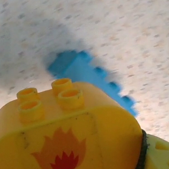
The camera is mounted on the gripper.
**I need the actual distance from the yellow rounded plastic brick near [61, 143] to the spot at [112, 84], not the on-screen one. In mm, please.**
83 mm.

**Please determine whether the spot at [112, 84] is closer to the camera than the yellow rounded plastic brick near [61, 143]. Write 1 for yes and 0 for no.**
0

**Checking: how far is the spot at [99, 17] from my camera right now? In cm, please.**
16.8 cm.

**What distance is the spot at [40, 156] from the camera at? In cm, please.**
7.3 cm.

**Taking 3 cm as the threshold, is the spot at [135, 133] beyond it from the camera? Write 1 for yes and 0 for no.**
1

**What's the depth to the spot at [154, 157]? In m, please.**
0.075 m.

